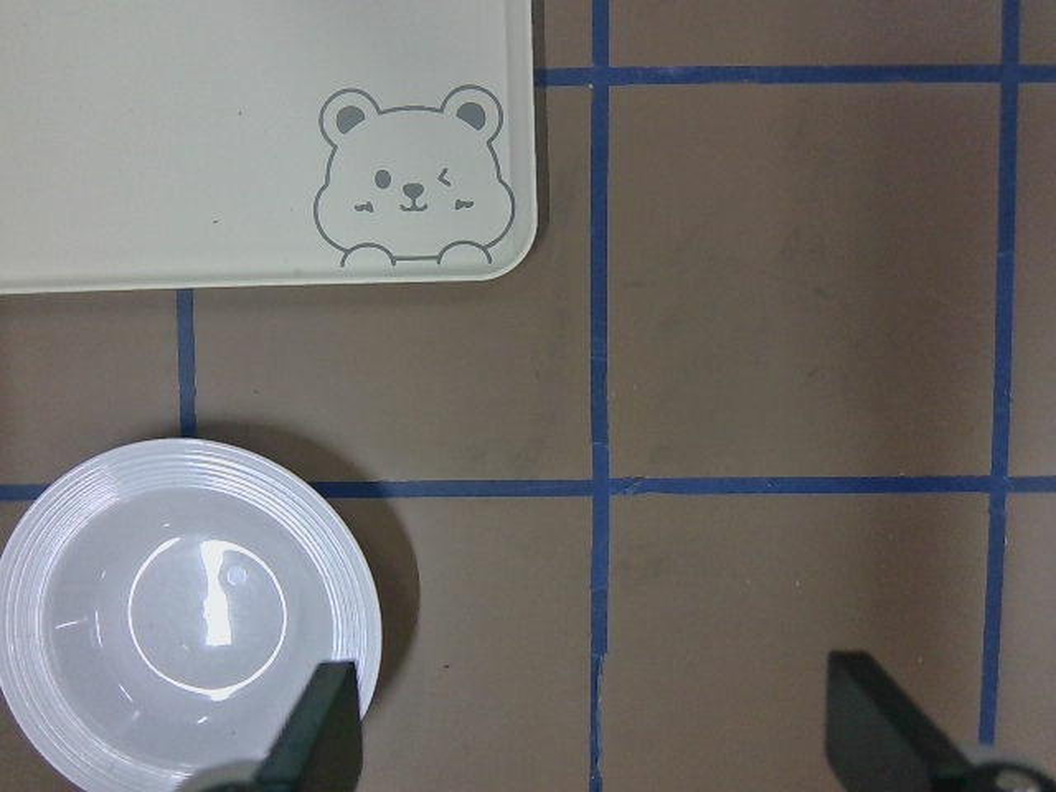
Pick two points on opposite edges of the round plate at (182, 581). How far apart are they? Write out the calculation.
Physical size ≈ 19.7 cm
Edge pixels: (122, 447), (231, 762)
Size in pixels = √((231 − 122)² + (762 − 447)²) = 333 px
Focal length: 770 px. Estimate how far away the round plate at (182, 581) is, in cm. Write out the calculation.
Distance = focal length × physical size / size in pixels = 770 × 19.7 / 333 = 45.6 cm
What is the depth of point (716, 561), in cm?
45.9
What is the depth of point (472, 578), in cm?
46.1
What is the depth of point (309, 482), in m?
0.457
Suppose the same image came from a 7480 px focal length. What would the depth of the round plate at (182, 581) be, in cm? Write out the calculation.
Distance = focal length × physical size / size in pixels = 7480 × 19.7 / 333 = 442.5 cm
